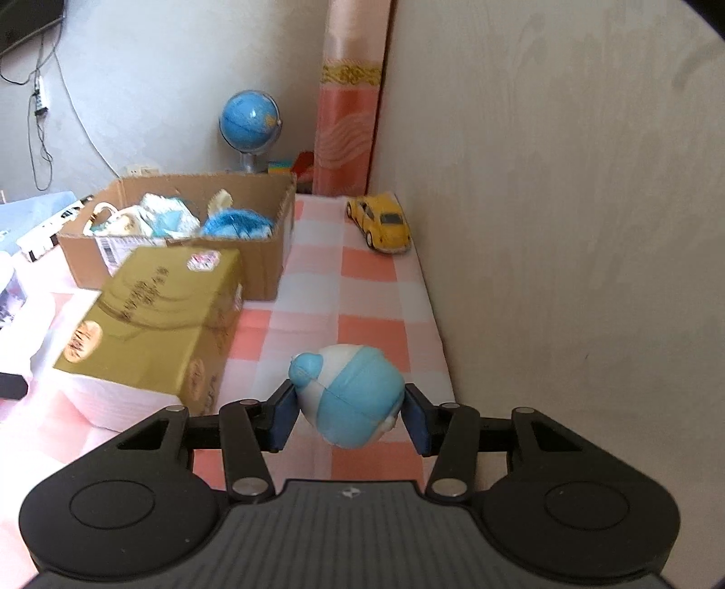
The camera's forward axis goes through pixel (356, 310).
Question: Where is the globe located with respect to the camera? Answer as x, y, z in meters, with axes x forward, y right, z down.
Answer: 0.903, -0.311, -0.575

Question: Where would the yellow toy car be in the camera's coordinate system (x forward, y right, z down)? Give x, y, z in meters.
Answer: 0.359, 0.031, -0.102

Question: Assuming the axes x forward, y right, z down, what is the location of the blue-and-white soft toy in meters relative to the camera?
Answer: 0.119, 0.000, 0.029

